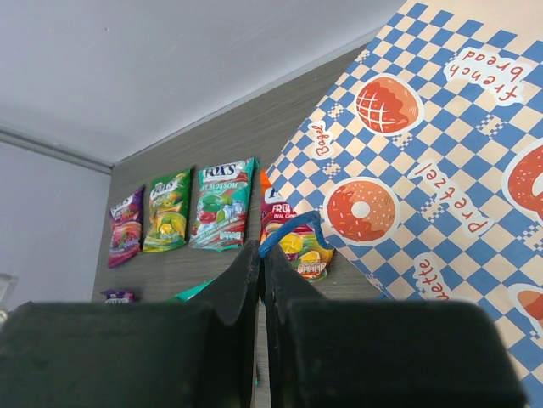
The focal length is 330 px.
1. Which is farther from the spot the photo was taken from, the surface at (114, 275) or the surface at (387, 239)? Answer in a sentence.
Between the surface at (114, 275) and the surface at (387, 239), the object deeper in the scene is the surface at (114, 275).
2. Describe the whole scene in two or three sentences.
Several colourful snack or sweet packets lie on a grey-brown wood-look surface beside a pale wall. A large blue and cream checkered sheet printed with pictures of food covers much of the right side. Dark gripper parts fill the bottom of the view.
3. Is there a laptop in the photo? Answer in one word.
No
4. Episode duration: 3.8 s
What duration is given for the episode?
3.8 s
5. The surface at (310, 58) — depth? Answer in a sentence.
The depth of the surface at (310, 58) is 530 mm.
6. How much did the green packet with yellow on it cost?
The photo can't show what that packet cost.
